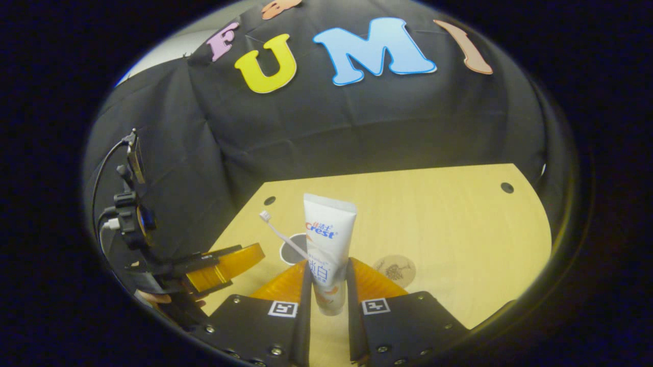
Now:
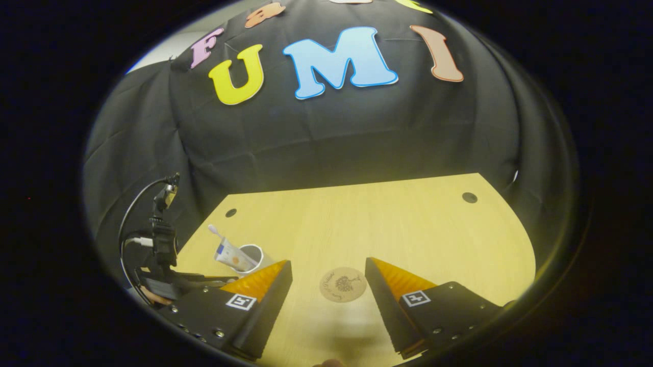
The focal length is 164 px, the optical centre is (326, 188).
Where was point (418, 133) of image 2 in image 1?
[457, 121]
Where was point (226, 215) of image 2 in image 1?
[265, 203]
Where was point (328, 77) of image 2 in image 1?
[366, 64]
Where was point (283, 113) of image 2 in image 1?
[321, 99]
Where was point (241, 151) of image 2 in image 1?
[278, 139]
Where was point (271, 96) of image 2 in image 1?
[306, 83]
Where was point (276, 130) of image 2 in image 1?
[315, 117]
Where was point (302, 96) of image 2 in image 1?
[340, 82]
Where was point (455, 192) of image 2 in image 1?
[494, 181]
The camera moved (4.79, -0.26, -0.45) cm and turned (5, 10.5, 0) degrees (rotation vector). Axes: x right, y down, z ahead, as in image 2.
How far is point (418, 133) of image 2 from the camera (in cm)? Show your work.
In image 1: (457, 121)
Lens distortion: too large to triangulate
Depth ≈ 45.8 cm
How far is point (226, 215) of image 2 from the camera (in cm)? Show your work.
In image 1: (265, 203)
Lens distortion: too large to triangulate
Depth ≈ 55.7 cm
